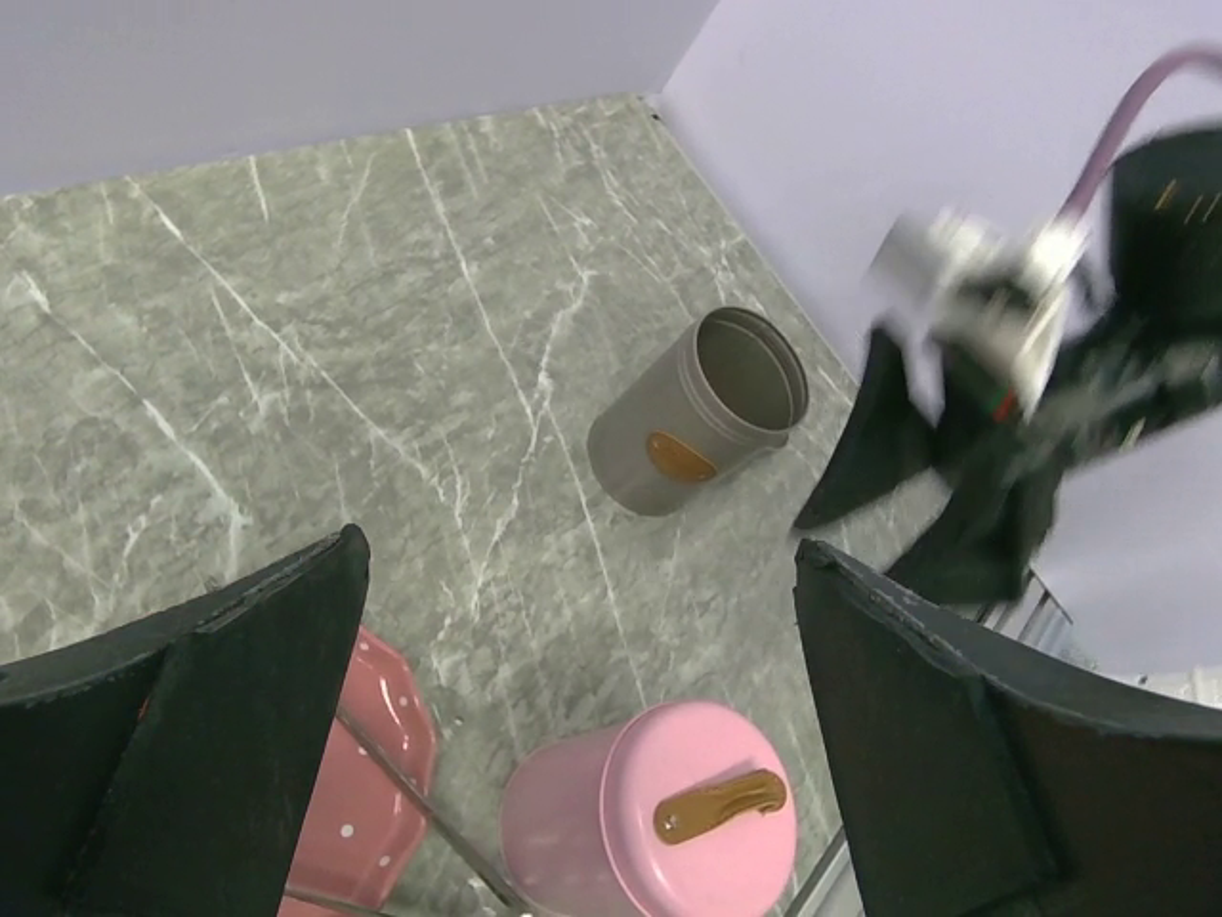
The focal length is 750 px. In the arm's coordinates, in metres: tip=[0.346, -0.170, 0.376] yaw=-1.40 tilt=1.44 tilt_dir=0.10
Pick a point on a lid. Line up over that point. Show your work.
Lid: pixel (694, 772)
Where the gripper would land: (306, 779)
Error right in the picture ≈ 0.159 m
Error up in the picture ≈ -0.002 m
Picture right, in the arm's axes = (cos(yaw), sin(yaw)) = (cos(-1.40), sin(-1.40)) = (0.170, -0.985)
Picture up, in the arm's axes = (-sin(yaw), cos(yaw)) = (0.985, 0.170)
Move = error right × picture right + error up × picture up = 0.159 × (0.170, -0.985) + (-0.002) × (0.985, 0.170) = (0.025, -0.157) m
Target = tip + move = (0.346, -0.170) + (0.025, -0.157) = (0.371, -0.327) m
Length of the move = √(0.025² + (-0.157)²) = 0.159 m
Lined up before the move (within 0.02 m)? 0.159 ≥ 0.02, so no
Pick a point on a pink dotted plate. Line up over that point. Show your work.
Pink dotted plate: pixel (363, 831)
Where the gripper would land: (306, 779)
Error right in the picture ≈ 0.035 m
Error up in the picture ≈ -0.025 m
Picture right, in the arm's axes = (cos(yaw), sin(yaw)) = (cos(-1.40), sin(-1.40)) = (0.170, -0.985)
Picture up, in the arm's axes = (-sin(yaw), cos(yaw)) = (0.985, 0.170)
Move = error right × picture right + error up × picture up = 0.035 × (0.170, -0.985) + (-0.025) × (0.985, 0.170) = (-0.019, -0.039) m
Target = tip + move = (0.346, -0.170) + (-0.019, -0.039) = (0.327, -0.209) m
Length of the move = √((-0.019)² + (-0.039)²) = 0.043 m
Lined up before the move (within 0.02 m)? 0.043 ≥ 0.02, so no
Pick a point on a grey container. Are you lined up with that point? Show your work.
Grey container: pixel (646, 453)
Where the gripper would land: (306, 779)
Error right in the picture ≈ 0.180 m
Error up in the picture ≈ 0.230 m
Picture right, in the arm's axes = (cos(yaw), sin(yaw)) = (cos(-1.40), sin(-1.40)) = (0.170, -0.985)
Picture up, in the arm's axes = (-sin(yaw), cos(yaw)) = (0.985, 0.170)
Move = error right × picture right + error up × picture up = 0.180 × (0.170, -0.985) + 0.230 × (0.985, 0.170) = (0.257, -0.138) m
Target = tip + move = (0.346, -0.170) + (0.257, -0.138) = (0.603, -0.308) m
Length of the move = √(0.257² + (-0.138)²) = 0.292 m
Lined up (within 0.02 m)? 0.292 ≥ 0.02, so no
